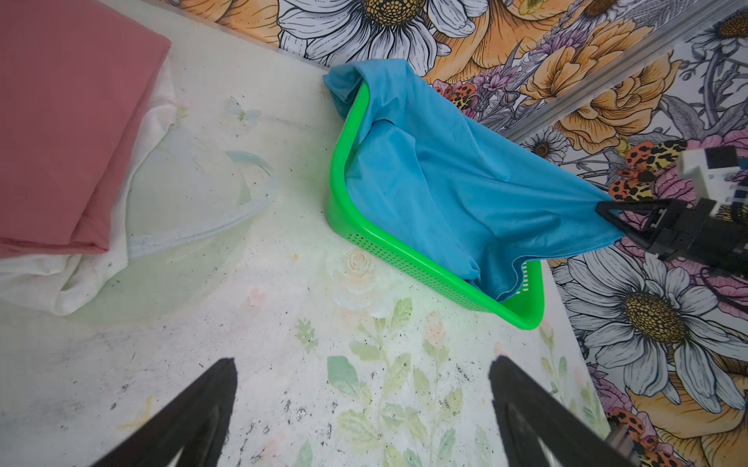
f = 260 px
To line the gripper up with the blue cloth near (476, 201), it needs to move 0.186m right.
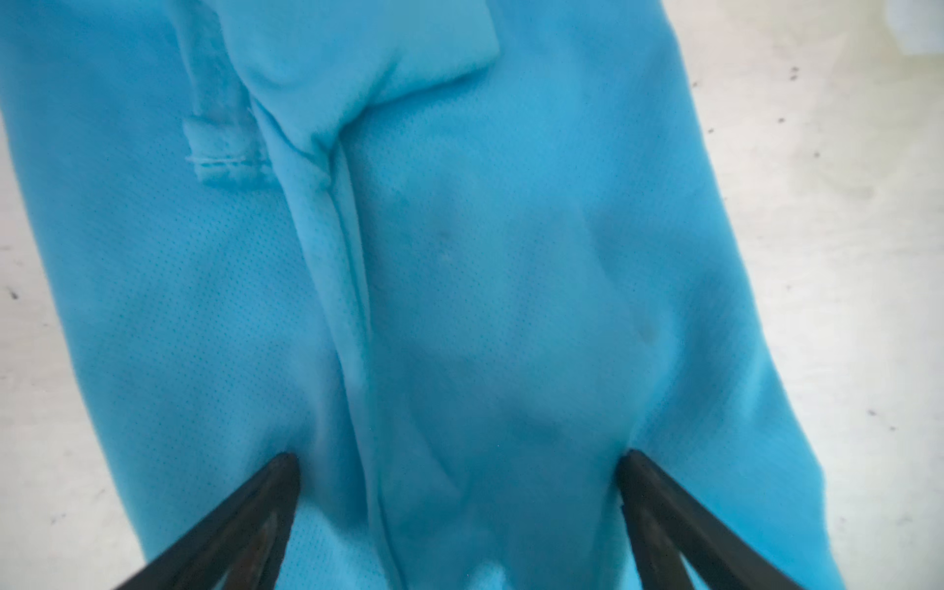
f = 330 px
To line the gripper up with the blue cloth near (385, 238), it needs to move 0.022m left.
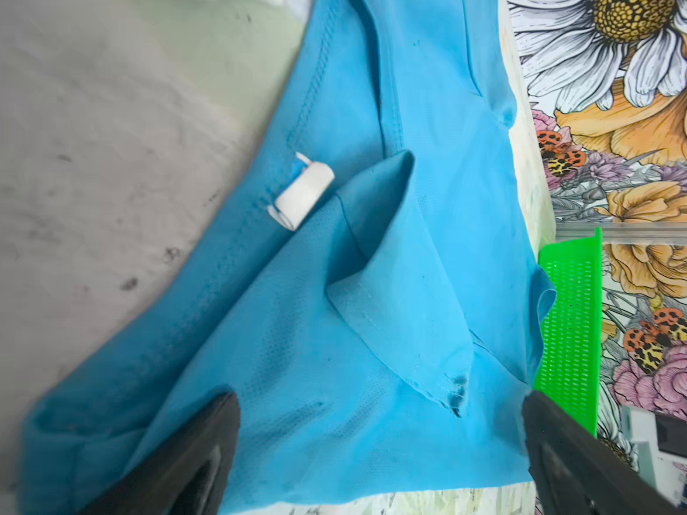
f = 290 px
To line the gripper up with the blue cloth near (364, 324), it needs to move 0.009m left.
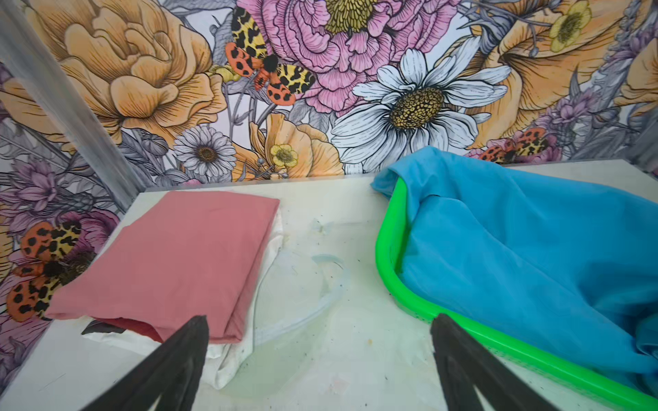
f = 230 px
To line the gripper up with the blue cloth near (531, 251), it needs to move 0.322m right.
